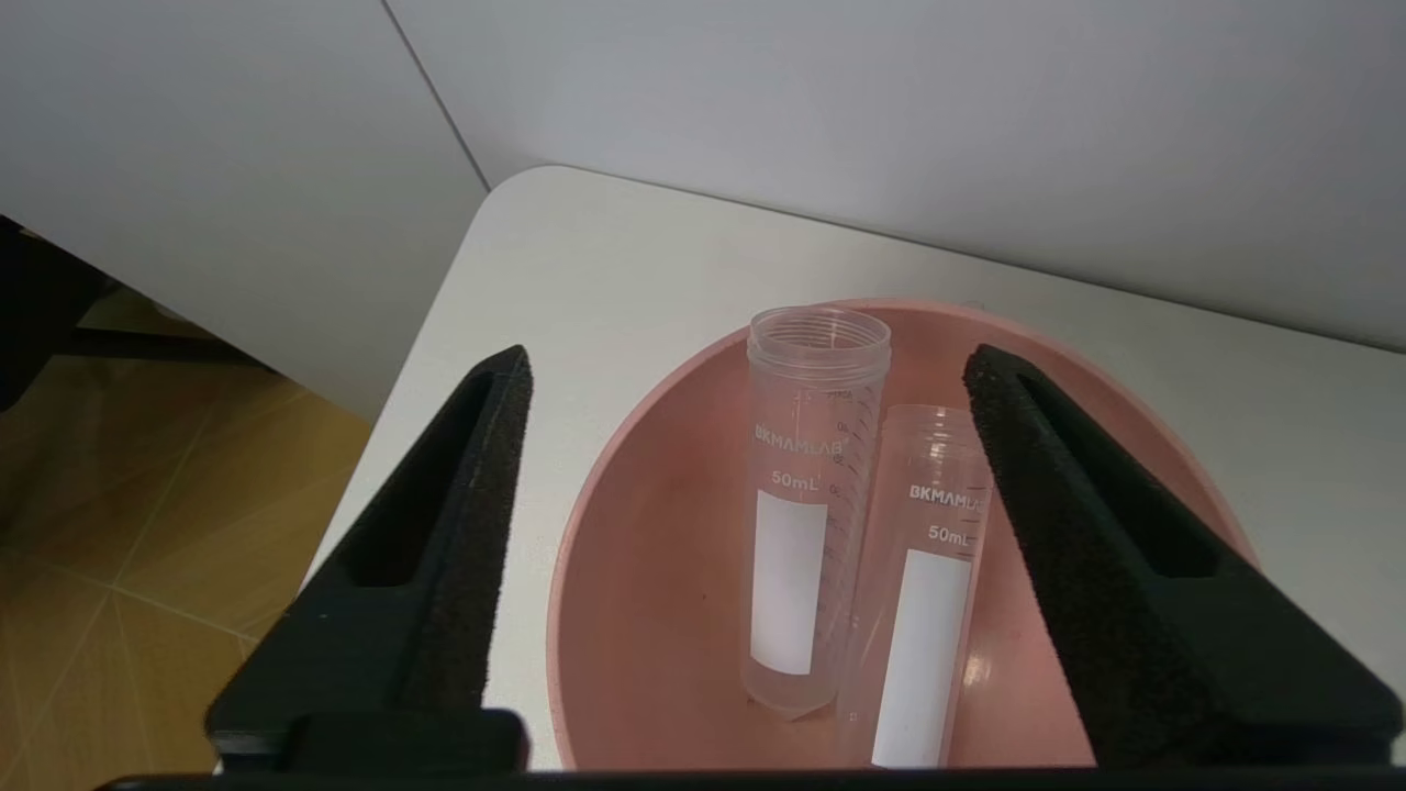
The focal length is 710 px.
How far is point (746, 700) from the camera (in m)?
0.204
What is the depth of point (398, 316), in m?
0.512
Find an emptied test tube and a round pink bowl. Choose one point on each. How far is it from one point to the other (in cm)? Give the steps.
Emptied test tube: at (901, 682), depth: about 16.8 cm
Round pink bowl: at (651, 706), depth: about 17.9 cm
Offset in the image plane: about 6.1 cm
Depth offset = 17.9 - 16.8 = 1.1 cm
Distance = sqrt(offset in the image plane^2 + depth offset^2) = sqrt(6.1^2 + 1.1^2) = 6.2 cm
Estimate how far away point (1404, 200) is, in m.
0.184
